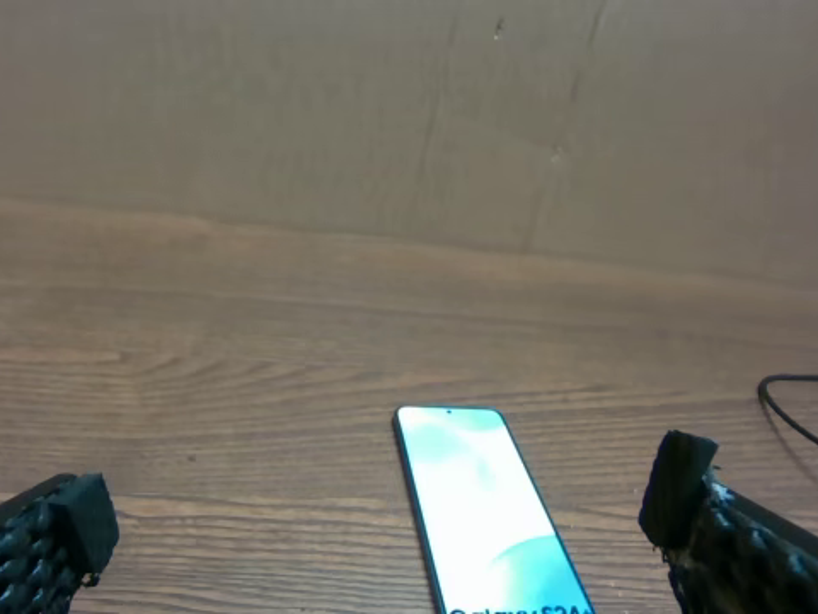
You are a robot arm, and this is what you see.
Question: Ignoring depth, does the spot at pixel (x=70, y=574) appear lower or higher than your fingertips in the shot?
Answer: lower

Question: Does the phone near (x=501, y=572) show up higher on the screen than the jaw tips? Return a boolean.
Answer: false

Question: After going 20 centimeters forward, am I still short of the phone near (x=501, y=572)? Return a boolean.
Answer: false

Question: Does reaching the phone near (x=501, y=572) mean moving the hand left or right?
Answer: right

